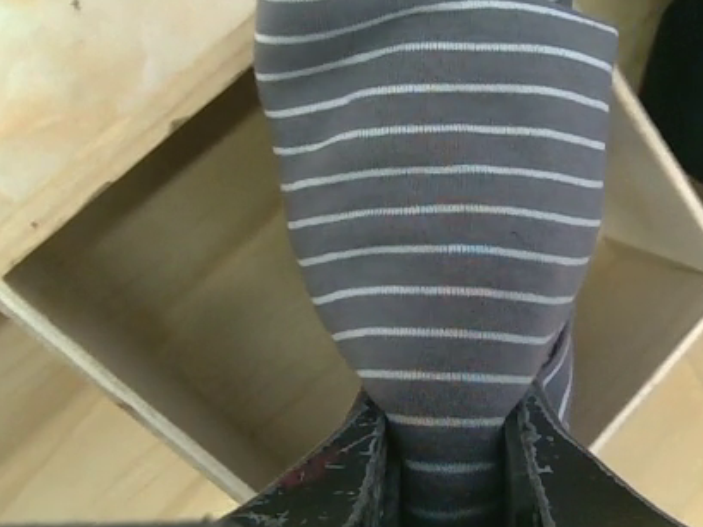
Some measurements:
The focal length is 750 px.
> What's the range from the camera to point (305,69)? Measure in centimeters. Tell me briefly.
The depth of point (305,69) is 11.6 cm.
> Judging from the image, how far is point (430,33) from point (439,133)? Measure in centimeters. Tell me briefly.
Straight-line distance, point (430,33) to point (439,133): 1.5 cm.
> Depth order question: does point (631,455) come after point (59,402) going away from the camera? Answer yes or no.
Yes.
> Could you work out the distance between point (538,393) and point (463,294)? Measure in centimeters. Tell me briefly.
Measured point to point, point (538,393) and point (463,294) are 2.5 cm apart.
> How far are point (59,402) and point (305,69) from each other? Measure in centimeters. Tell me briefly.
As the crow flies, point (59,402) to point (305,69) is 9.7 cm.
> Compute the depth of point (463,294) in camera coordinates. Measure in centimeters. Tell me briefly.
From the lens, point (463,294) is about 10.9 cm away.
